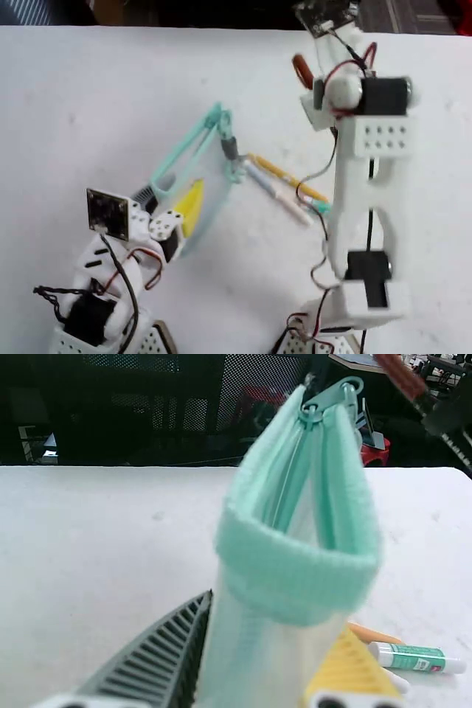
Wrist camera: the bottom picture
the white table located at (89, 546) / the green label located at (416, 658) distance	33.7 centimeters.
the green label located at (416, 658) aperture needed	1.9 centimeters.
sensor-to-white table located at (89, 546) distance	36.2 centimeters.
